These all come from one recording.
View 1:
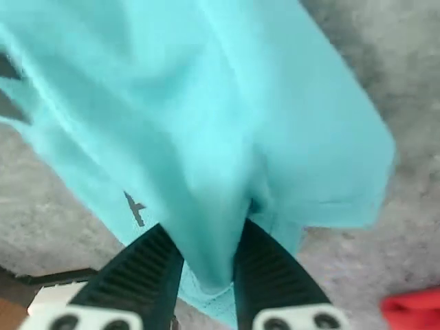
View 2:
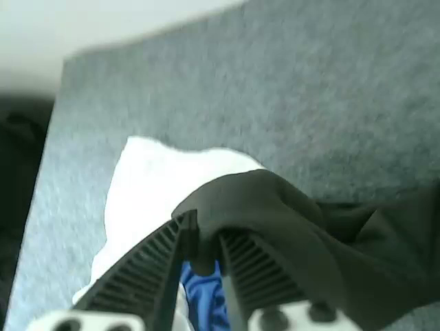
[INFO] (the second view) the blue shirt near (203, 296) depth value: 28.7 centimetres
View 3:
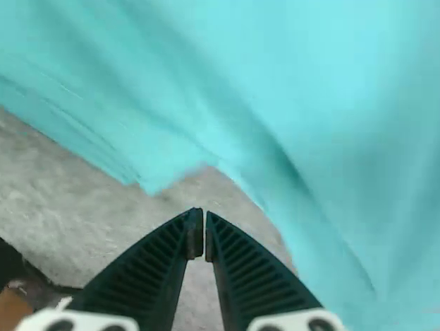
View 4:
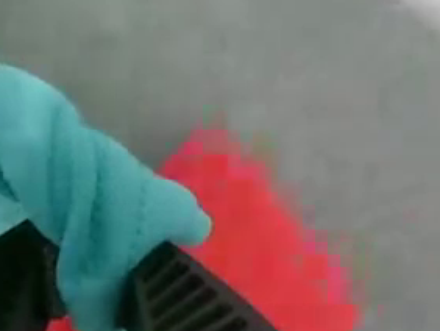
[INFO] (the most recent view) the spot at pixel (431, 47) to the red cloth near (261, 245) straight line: 26.7 centimetres
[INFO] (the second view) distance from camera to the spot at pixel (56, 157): 48.8 centimetres
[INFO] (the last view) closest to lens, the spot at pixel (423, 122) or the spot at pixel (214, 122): the spot at pixel (214, 122)
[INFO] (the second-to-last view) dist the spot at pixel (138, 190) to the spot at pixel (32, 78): 7.7 centimetres
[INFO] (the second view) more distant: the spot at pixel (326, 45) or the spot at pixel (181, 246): the spot at pixel (326, 45)
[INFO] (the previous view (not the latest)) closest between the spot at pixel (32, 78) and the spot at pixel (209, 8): the spot at pixel (209, 8)
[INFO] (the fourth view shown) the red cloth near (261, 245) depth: 44.0 centimetres
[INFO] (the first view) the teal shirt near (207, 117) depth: 11.4 centimetres
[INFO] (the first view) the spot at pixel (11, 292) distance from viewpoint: 23.1 centimetres
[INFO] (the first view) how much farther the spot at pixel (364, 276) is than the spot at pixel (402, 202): 3.3 centimetres
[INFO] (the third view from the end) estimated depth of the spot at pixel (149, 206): 36.2 centimetres
